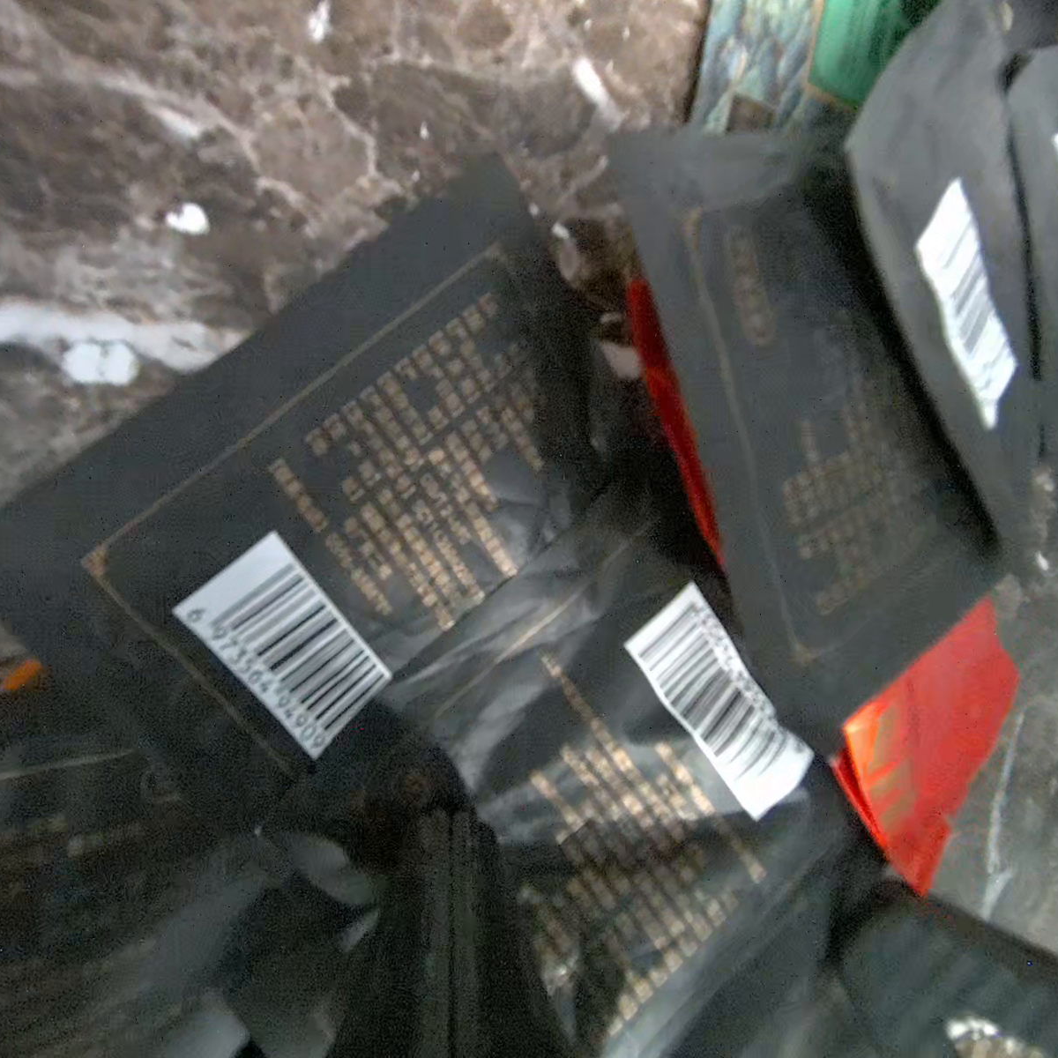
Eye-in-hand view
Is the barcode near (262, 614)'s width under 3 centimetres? yes
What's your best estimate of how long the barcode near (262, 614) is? about 0.026 metres
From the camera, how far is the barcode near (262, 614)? about 0.078 metres
